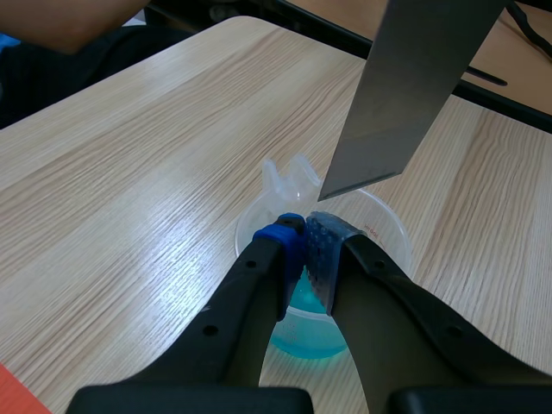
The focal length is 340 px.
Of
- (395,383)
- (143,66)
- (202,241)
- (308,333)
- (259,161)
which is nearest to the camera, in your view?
(395,383)

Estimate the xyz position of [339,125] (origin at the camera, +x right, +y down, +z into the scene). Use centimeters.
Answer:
(6.9, -10.1, 38.8)

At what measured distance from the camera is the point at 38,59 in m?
0.601

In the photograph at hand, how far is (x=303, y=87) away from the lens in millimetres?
426

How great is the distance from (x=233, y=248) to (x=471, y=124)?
1.123 feet

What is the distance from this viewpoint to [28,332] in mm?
217

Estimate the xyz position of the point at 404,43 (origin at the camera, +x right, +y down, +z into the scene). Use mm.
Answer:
(35, -47, 92)

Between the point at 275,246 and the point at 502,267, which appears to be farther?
the point at 502,267

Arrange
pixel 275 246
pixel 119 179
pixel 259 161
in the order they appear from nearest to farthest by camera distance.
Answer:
pixel 275 246, pixel 119 179, pixel 259 161

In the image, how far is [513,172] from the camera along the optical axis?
0.371m

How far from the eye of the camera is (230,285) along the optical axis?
0.083m

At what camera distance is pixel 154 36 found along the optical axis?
2.133ft

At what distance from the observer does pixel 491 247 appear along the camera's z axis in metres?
0.304

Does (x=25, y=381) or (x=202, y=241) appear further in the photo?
(x=202, y=241)

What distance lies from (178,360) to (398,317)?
0.048 meters

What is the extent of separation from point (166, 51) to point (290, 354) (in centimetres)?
41.3

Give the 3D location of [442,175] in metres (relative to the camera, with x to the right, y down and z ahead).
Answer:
(0.172, -0.040, 0.356)

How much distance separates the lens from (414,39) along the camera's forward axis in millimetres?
92

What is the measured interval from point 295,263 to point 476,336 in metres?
0.062

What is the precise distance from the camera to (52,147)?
1.045ft

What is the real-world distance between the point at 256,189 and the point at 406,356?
252 mm

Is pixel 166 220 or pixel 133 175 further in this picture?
pixel 133 175

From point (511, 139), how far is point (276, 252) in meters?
0.434
